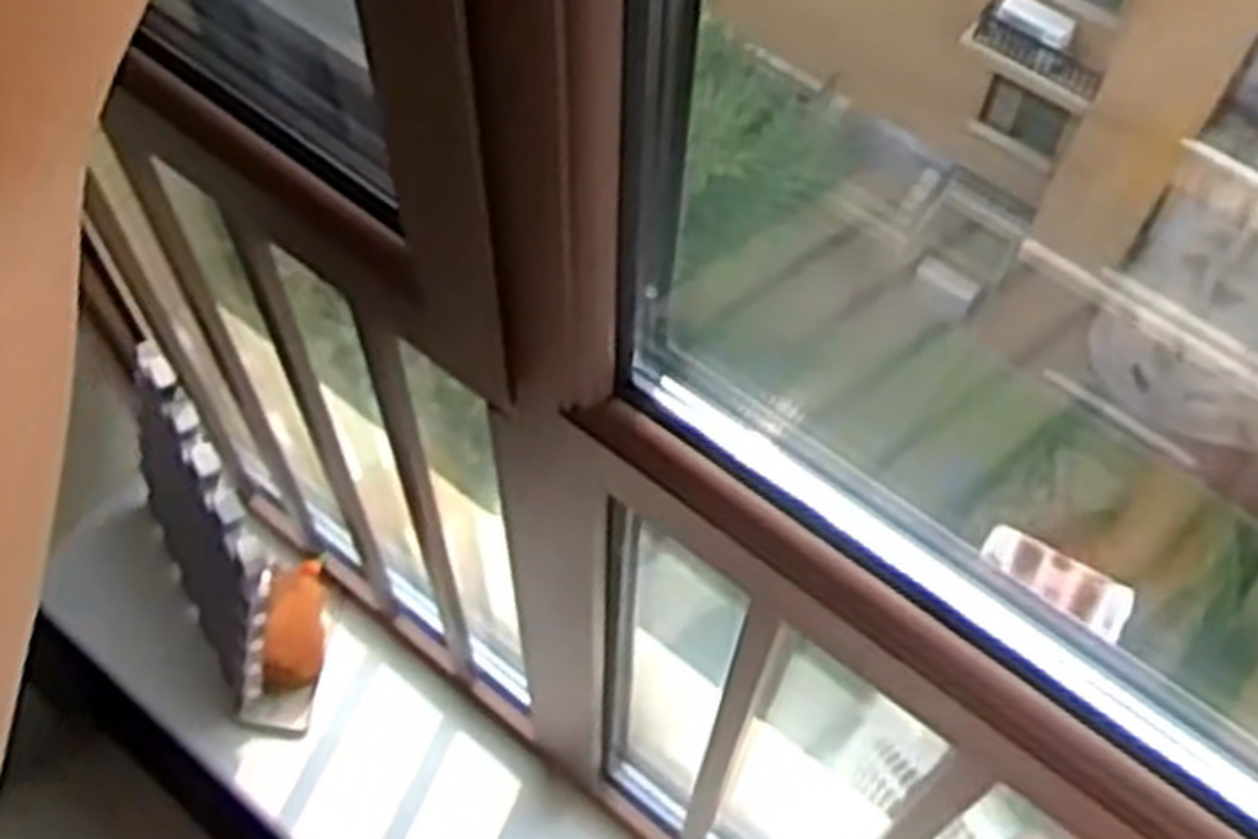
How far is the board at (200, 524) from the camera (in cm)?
144.2
